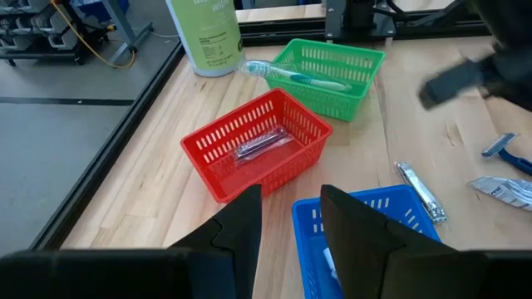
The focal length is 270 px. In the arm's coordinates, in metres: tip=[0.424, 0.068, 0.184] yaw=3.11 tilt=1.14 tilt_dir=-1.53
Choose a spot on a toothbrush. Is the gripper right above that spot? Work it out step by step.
Toothbrush: pixel (291, 76)
Spot straight below the gripper: below the image
Offset right in the image ≈ 0.006 m
Offset up in the image ≈ 0.288 m
Image right, in the arm's axes = (cos(yaw), sin(yaw)) = (cos(3.11), sin(3.11)) = (-1.000, 0.032)
Image up, in the arm's axes = (-sin(yaw), cos(yaw)) = (-0.032, -1.000)
Move = offset right * image right + offset up * image up = 0.006 * (-1.000, 0.032) + 0.288 * (-0.032, -1.000) = (-0.015, -0.288) m
New position = tip + move = (0.424, 0.068) + (-0.015, -0.288) = (0.409, -0.220) m
Length of the move = sqrt((-0.015)^2 + (-0.288)^2) = 0.288 m
Lined up (within 0.02 m)? 0.288 >= 0.02, so no
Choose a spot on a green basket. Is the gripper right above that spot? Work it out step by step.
Green basket: pixel (357, 61)
Spot straight below the gripper: below the image
Offset right in the image ≈ 0.110 m
Offset up in the image ≈ 0.327 m
Image right, in the arm's axes = (cos(yaw), sin(yaw)) = (cos(3.11), sin(3.11)) = (-1.000, 0.032)
Image up, in the arm's axes = (-sin(yaw), cos(yaw)) = (-0.032, -1.000)
Move = offset right * image right + offset up * image up = 0.110 * (-1.000, 0.032) + 0.327 * (-0.032, -1.000) = (-0.120, -0.323) m
New position = tip + move = (0.424, 0.068) + (-0.120, -0.323) = (0.304, -0.255) m
Length of the move = sqrt((-0.120)^2 + (-0.323)^2) = 0.345 m
Lined up (within 0.02 m)? 0.345 >= 0.02, so no
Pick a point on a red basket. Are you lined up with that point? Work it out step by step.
Red basket: pixel (220, 167)
Spot straight below the gripper: below the image
Offset right in the image ≈ -0.101 m
Offset up in the image ≈ 0.176 m
Image right, in the arm's axes = (cos(yaw), sin(yaw)) = (cos(3.11), sin(3.11)) = (-1.000, 0.032)
Image up, in the arm's axes = (-sin(yaw), cos(yaw)) = (-0.032, -1.000)
Move = offset right * image right + offset up * image up = -0.101 * (-1.000, 0.032) + 0.176 * (-0.032, -1.000) = (0.095, -0.179) m
New position = tip + move = (0.424, 0.068) + (0.095, -0.179) = (0.519, -0.111) m
Length of the move = sqrt(0.095^2 + (-0.179)^2) = 0.203 m
Lined up (within 0.02 m)? 0.203 >= 0.02, so no
